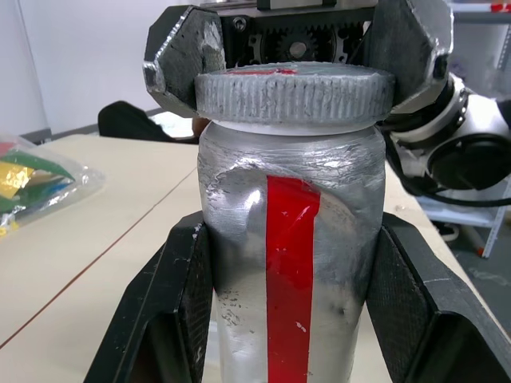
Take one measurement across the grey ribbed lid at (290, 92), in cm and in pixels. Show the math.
Real size ≈ 4.3 cm
Edge pixels: (195, 90), (392, 96)
Size in the image = √((392 - 195)² + (96 - 90)²) = 197 px
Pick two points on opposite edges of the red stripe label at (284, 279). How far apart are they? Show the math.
Real size ≈ 1.1 cm
Edge pixels: (266, 279), (312, 280)
Size in the image = √((312 - 266)² + (280 - 279)²) = 46 px
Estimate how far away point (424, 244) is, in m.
0.071
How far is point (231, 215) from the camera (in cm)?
7.5
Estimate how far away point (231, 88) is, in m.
0.064
